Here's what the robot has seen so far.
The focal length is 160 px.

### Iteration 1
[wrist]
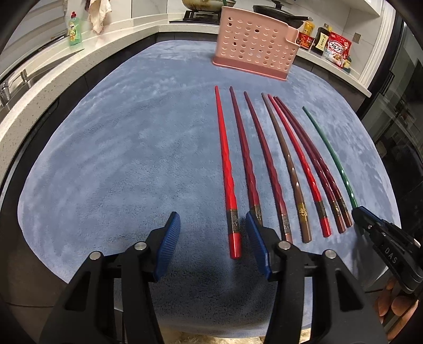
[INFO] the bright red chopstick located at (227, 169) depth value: 153 mm
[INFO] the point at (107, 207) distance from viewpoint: 118 mm

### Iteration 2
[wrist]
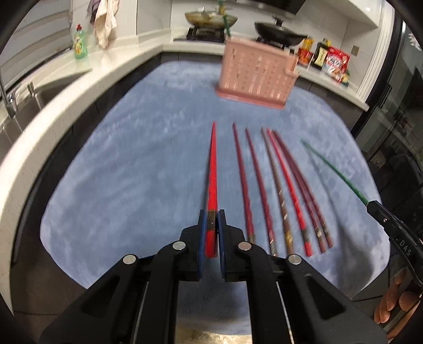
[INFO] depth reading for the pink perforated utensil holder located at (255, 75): 308 mm
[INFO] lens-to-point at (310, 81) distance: 657 mm

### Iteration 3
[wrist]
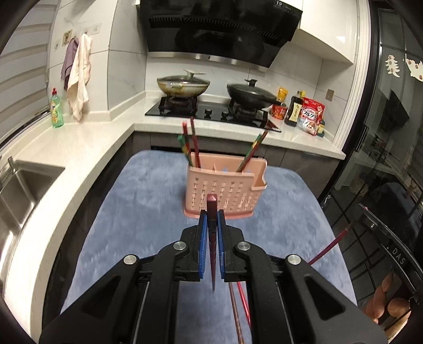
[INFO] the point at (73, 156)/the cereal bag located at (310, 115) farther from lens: the cereal bag located at (310, 115)

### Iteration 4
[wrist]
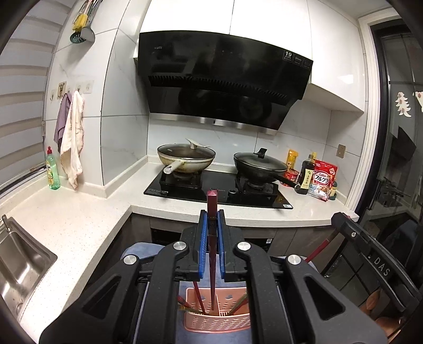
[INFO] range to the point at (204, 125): 1097 mm
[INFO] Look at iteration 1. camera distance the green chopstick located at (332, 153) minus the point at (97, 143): 50 mm
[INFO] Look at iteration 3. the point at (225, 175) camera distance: 315 mm
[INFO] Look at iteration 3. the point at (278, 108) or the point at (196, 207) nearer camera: the point at (196, 207)
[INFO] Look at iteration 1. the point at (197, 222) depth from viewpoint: 124 mm
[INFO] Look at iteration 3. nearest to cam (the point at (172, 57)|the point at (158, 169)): the point at (158, 169)
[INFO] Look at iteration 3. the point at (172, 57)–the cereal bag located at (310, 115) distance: 1072 mm
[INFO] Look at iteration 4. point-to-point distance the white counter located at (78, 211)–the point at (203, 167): 632 mm
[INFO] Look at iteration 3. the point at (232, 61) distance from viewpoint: 958 mm
